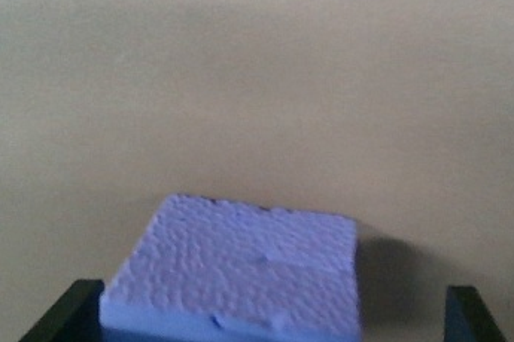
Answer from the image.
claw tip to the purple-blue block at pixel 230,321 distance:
48 mm
